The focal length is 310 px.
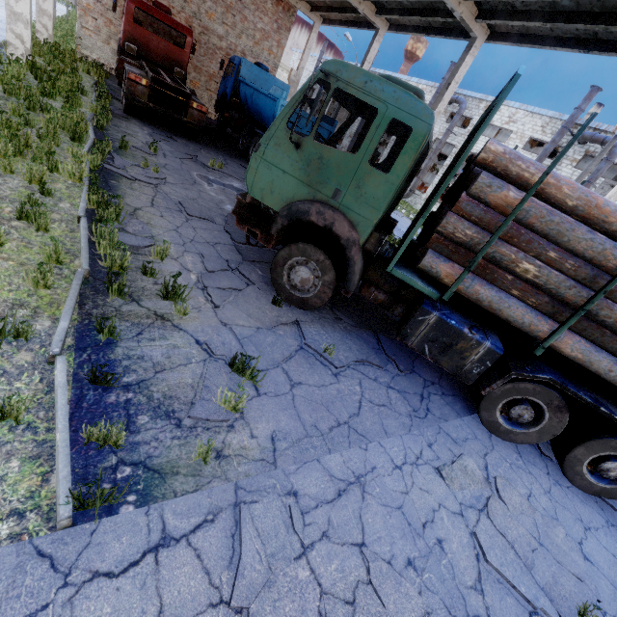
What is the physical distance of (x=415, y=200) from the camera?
111ft

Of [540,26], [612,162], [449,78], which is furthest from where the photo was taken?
[612,162]

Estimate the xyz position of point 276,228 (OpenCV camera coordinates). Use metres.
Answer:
(-0.55, -1.35, 5.23)

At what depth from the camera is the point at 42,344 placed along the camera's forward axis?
310 centimetres

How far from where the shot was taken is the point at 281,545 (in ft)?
8.57

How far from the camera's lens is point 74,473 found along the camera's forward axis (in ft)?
7.84

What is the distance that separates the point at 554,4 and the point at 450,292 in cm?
1014

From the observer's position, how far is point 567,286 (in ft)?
13.3

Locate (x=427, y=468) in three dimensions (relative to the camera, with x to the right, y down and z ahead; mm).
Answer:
(1575, 2111, 4082)

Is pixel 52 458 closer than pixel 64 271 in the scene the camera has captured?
Yes

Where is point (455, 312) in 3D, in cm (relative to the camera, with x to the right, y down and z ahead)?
(241, 7, 506)

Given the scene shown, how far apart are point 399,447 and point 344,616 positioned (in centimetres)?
206

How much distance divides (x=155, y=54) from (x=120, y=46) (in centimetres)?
144

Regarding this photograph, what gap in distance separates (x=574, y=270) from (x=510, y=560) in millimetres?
3626

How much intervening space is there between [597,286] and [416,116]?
328 cm

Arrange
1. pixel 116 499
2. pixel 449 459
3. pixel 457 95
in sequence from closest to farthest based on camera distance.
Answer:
1. pixel 116 499
2. pixel 449 459
3. pixel 457 95

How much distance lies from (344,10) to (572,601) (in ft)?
74.4

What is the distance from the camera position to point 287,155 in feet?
15.7

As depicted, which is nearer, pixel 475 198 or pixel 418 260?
pixel 475 198

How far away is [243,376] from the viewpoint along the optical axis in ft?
12.8

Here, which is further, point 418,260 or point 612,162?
point 612,162

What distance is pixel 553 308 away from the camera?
14.2ft

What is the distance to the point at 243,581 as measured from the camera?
2266mm
